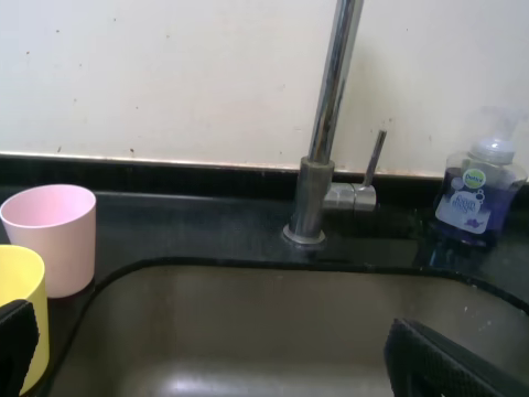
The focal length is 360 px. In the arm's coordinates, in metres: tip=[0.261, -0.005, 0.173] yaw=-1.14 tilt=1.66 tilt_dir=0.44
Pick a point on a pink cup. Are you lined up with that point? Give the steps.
Pink cup: at (50, 238)
Going straight down, the gripper lands: below the picture
Offset right in the picture ≈ -0.131 m
Offset up in the picture ≈ 0.139 m
Picture right, in the arm's axes = (cos(yaw), sin(yaw)) = (cos(-1.14), sin(-1.14)) = (0.418, -0.909)
Picture up, in the arm's axes = (-sin(yaw), cos(yaw)) = (0.909, 0.418)
Move = offset right × picture right + offset up × picture up = -0.131 × (0.418, -0.909) + 0.139 × (0.909, 0.418) = (0.072, 0.177) m
New position = tip + move = (0.261, -0.005) + (0.072, 0.177) = (0.333, 0.172) m
Distance to move = √(0.072² + 0.177²) = 0.191 m
Lined up (within 0.02 m)? 0.191 ≥ 0.02, so no
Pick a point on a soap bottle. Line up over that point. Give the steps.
Soap bottle: at (483, 189)
Going straight down, the gripper lands: below the picture
Offset right in the picture ≈ 0.271 m
Offset up in the picture ≈ 0.290 m
Picture right, in the arm's axes = (cos(yaw), sin(yaw)) = (cos(-1.14), sin(-1.14)) = (0.418, -0.909)
Picture up, in the arm's axes = (-sin(yaw), cos(yaw)) = (0.909, 0.418)
Move = offset right × picture right + offset up × picture up = 0.271 × (0.418, -0.909) + 0.290 × (0.909, 0.418) = (0.377, -0.125) m
New position = tip + move = (0.261, -0.005) + (0.377, -0.125) = (0.638, -0.130) m
Distance to move = √(0.377² + (-0.125)²) = 0.397 m
Lined up already (within 0.02 m)? 0.397 ≥ 0.02, so no
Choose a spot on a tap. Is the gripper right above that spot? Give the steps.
Tap: at (328, 131)
Going straight down, the gripper lands: below the picture
Offset right in the picture ≈ 0.091 m
Offset up in the picture ≈ 0.268 m
Picture right, in the arm's axes = (cos(yaw), sin(yaw)) = (cos(-1.14), sin(-1.14)) = (0.418, -0.909)
Picture up, in the arm's axes = (-sin(yaw), cos(yaw)) = (0.909, 0.418)
Move = offset right × picture right + offset up × picture up = 0.091 × (0.418, -0.909) + 0.268 × (0.909, 0.418) = (0.282, 0.029) m
New position = tip + move = (0.261, -0.005) + (0.282, 0.029) = (0.543, 0.024) m
Distance to move = √(0.282² + 0.029²) = 0.283 m
Lined up (within 0.02 m)? 0.283 ≥ 0.02, so no
